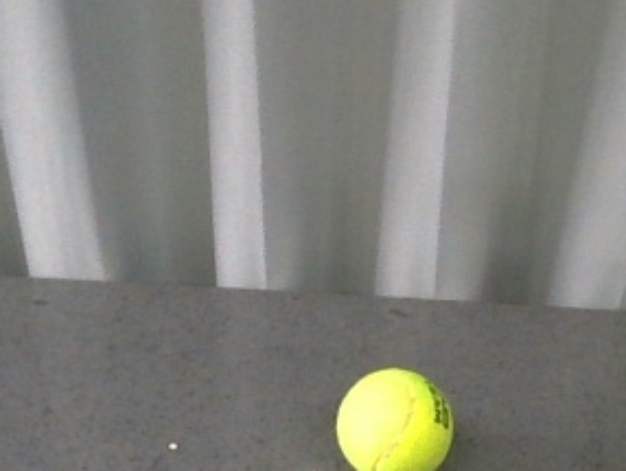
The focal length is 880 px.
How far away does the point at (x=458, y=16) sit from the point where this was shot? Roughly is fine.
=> 604 mm
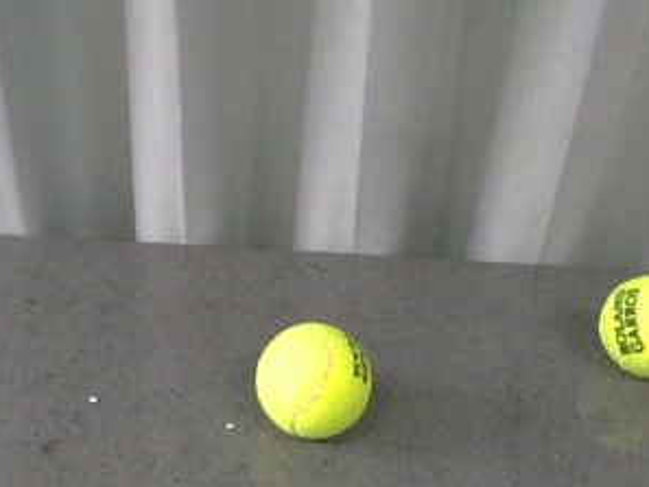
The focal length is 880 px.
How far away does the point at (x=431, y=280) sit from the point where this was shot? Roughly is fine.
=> 694 mm
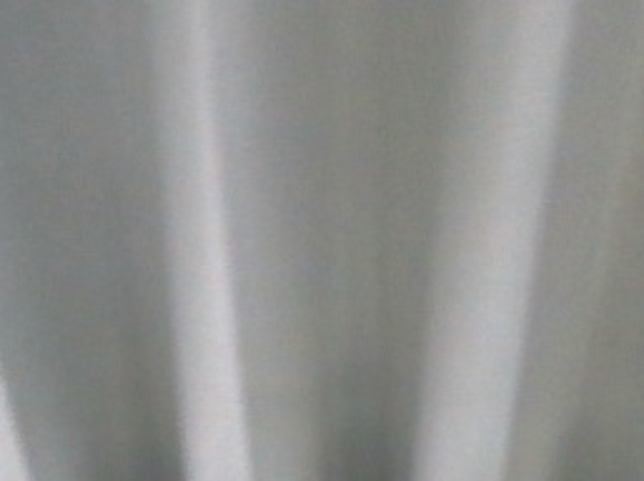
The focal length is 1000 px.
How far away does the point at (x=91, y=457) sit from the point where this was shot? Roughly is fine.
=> 610 mm
